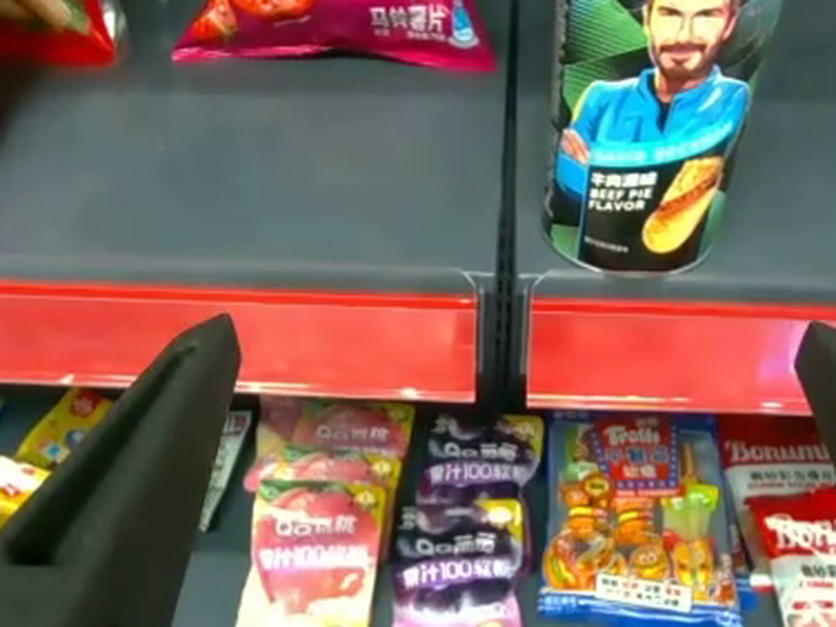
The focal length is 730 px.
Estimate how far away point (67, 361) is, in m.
0.28
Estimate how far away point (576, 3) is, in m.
0.20
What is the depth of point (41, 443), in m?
0.74
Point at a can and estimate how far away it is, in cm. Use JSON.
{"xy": [663, 23], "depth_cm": 19.2}
